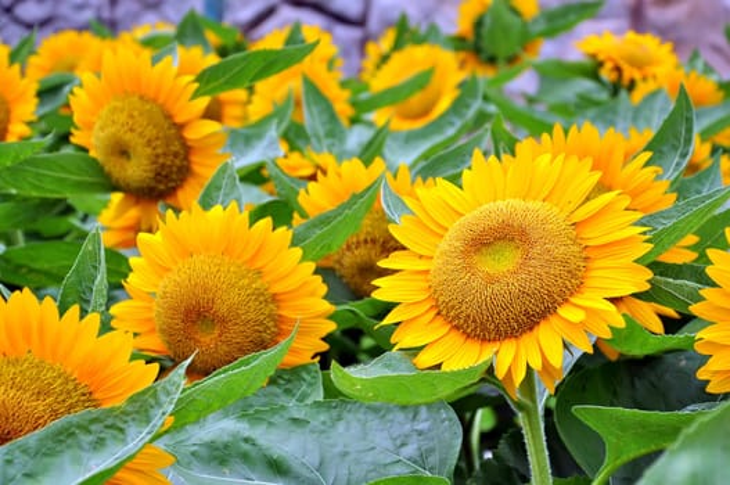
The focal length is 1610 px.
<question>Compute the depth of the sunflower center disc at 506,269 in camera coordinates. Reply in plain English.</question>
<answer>Depth: 87.5cm.</answer>
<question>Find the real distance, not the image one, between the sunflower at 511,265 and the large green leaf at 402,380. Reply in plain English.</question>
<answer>Estimated: 11.5cm.</answer>
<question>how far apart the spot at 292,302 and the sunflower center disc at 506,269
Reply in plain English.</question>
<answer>My estimate is 15.2cm.</answer>
